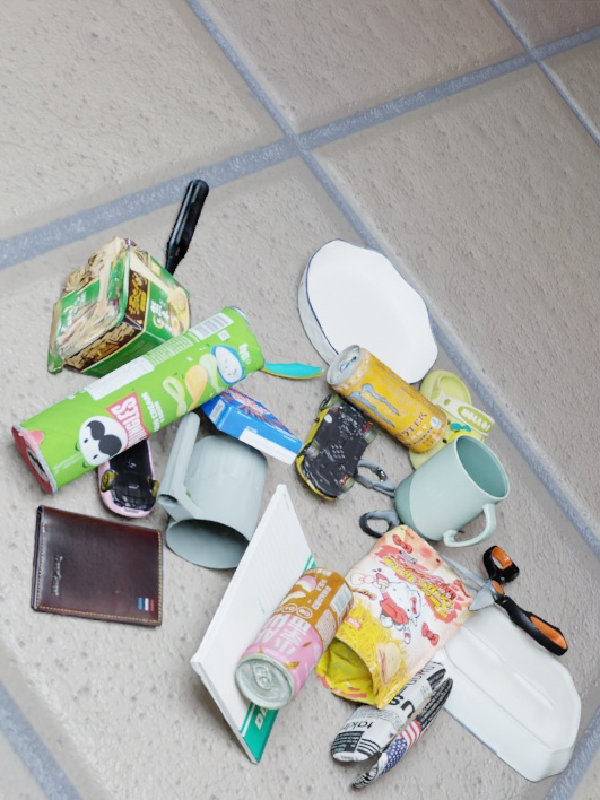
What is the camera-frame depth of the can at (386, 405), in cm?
118.4
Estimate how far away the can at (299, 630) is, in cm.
93.1
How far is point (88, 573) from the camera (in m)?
0.916
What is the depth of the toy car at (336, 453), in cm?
114.6
